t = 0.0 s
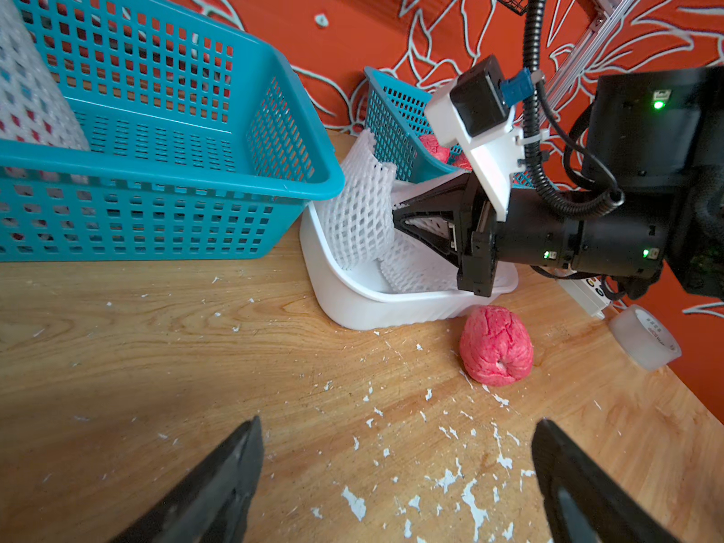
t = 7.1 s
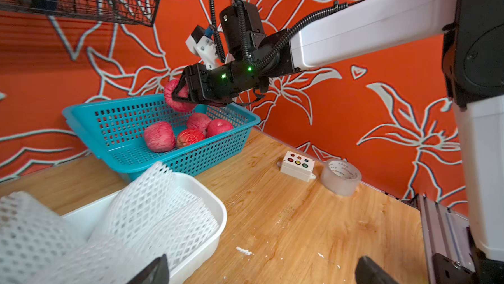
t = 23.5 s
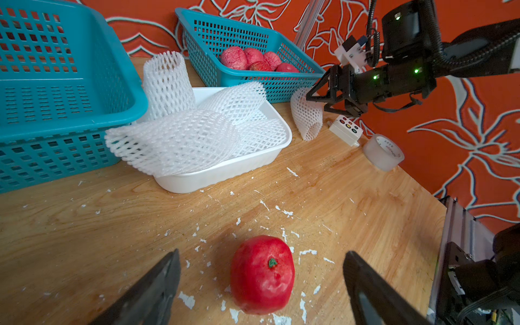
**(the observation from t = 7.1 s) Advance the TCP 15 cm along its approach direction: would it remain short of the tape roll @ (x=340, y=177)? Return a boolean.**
true

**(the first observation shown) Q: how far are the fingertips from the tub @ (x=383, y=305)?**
15.2 cm

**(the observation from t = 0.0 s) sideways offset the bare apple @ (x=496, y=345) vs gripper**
right by 8.8 cm

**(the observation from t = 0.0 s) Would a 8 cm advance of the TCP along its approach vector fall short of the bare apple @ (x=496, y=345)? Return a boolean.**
true

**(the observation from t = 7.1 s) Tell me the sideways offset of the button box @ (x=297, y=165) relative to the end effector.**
right by 9.1 cm

